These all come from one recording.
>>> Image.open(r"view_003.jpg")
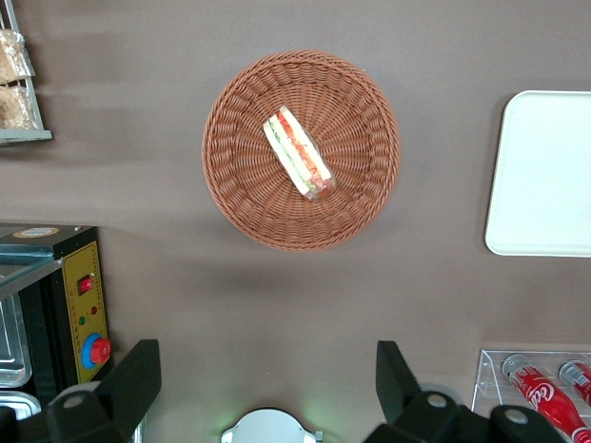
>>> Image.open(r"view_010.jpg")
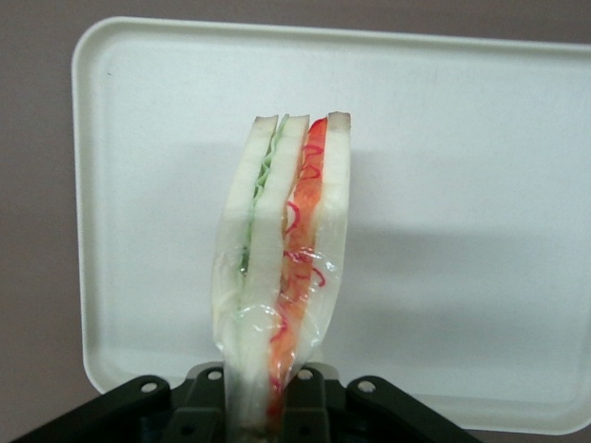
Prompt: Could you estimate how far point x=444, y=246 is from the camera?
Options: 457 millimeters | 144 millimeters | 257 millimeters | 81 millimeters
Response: 257 millimeters

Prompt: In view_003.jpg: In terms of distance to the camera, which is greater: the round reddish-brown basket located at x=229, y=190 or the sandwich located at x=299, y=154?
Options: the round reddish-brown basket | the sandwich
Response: the round reddish-brown basket

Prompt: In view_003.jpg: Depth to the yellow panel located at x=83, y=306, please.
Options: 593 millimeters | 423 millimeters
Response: 593 millimeters

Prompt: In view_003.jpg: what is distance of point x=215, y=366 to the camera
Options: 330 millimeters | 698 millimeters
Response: 698 millimeters

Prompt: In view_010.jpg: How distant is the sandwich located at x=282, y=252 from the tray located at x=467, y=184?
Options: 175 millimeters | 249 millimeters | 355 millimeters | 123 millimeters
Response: 175 millimeters

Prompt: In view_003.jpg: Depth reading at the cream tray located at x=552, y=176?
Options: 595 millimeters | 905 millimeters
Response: 595 millimeters

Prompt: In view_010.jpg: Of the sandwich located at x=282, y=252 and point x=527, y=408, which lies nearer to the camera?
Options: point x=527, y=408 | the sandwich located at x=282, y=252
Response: the sandwich located at x=282, y=252

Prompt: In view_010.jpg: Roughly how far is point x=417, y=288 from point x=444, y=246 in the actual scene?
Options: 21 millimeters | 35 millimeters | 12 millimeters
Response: 35 millimeters

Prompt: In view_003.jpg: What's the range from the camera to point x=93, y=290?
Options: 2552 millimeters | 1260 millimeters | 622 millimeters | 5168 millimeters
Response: 622 millimeters

